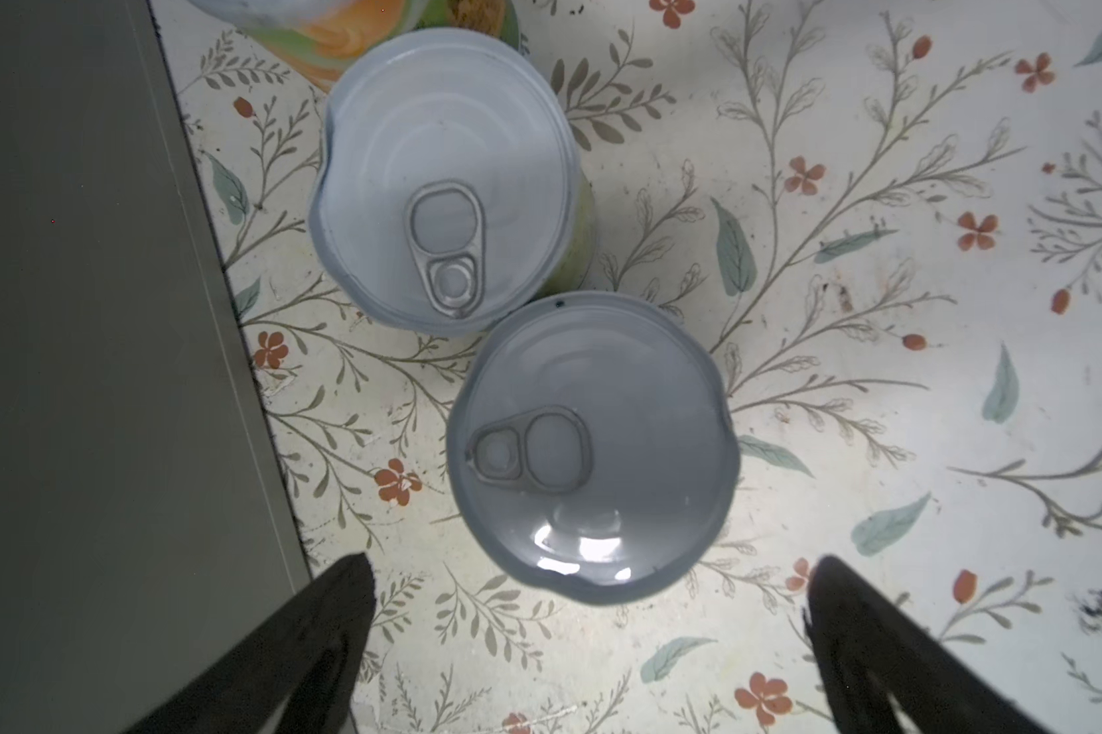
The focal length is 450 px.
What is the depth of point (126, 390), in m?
0.161
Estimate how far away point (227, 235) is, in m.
0.190
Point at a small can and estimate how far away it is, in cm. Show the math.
Position in the image: (452, 219)
Edge pixels: (312, 239), (569, 126)
Apparent span = √((569 - 312)² + (239 - 126)²) = 281 px
True span ≈ 7.5 cm
Depth = focal length × true span / apparent span = 450 × 7.5 / 281 = 12.0 cm
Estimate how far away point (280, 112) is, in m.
0.187
